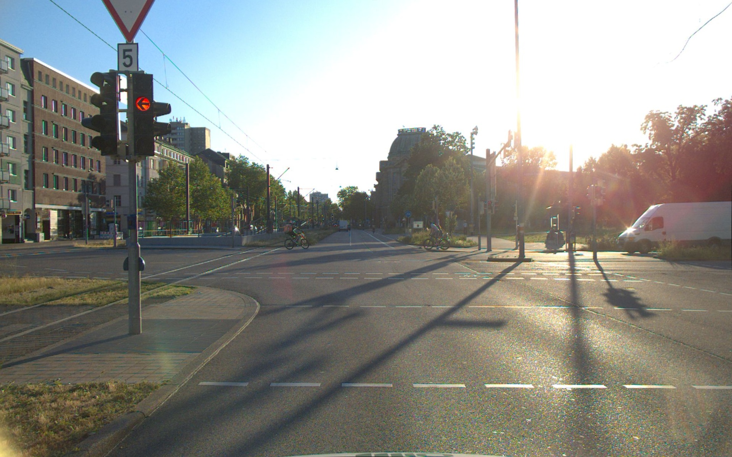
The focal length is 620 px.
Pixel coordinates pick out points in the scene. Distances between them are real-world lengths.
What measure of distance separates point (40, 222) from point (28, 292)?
6777 centimetres

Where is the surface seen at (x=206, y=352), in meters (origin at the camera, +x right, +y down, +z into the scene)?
(-1.99, 1.46, 7.39)

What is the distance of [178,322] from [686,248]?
25.2 meters

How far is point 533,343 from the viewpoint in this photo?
819cm

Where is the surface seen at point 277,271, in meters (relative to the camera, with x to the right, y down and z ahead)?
(-3.19, 1.50, 20.89)

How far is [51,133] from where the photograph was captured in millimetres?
77281

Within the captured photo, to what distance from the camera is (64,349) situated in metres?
7.62

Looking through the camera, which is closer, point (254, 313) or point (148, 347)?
point (148, 347)

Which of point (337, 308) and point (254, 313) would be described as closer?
point (254, 313)

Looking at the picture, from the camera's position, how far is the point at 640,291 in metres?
15.2

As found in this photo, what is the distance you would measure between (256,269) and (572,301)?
11971 millimetres

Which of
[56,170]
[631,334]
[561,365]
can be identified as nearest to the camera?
[561,365]

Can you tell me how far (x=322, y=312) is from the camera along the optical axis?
11014 millimetres

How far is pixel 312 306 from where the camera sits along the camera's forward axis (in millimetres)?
11772

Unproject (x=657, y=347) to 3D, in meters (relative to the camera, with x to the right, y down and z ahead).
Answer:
(3.73, 1.53, 8.04)

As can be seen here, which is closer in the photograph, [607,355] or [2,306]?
[607,355]

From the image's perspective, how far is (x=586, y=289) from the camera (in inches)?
601

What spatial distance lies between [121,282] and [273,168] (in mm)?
44368

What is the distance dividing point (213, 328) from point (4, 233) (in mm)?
72643

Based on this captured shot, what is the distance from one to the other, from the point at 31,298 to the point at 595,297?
1214cm

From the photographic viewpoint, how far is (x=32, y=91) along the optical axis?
72.7 metres

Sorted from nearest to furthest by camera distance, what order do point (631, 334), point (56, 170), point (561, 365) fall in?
1. point (561, 365)
2. point (631, 334)
3. point (56, 170)

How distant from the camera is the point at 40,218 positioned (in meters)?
73.9
